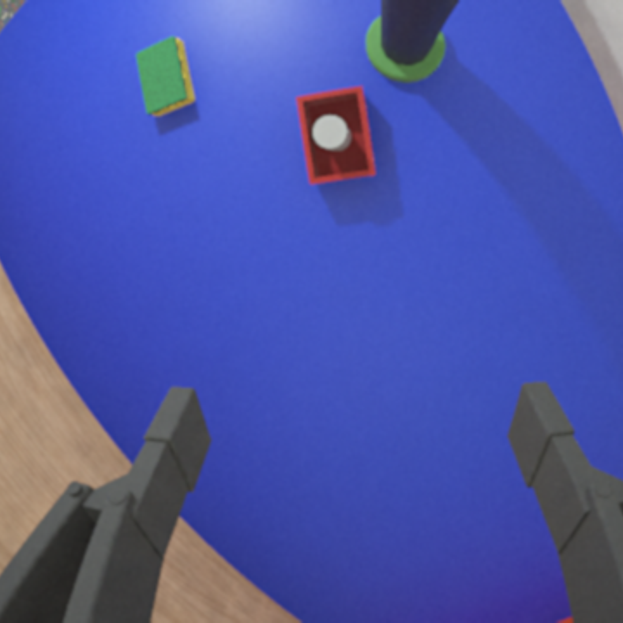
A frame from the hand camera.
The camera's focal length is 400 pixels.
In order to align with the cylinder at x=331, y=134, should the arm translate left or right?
Left
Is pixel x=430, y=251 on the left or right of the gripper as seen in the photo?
Right
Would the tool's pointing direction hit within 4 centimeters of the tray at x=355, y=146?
No
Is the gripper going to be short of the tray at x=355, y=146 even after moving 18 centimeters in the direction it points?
Yes
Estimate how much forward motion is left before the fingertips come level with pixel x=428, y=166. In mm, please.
371 millimeters
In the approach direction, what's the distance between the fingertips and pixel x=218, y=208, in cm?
37.9 centimeters
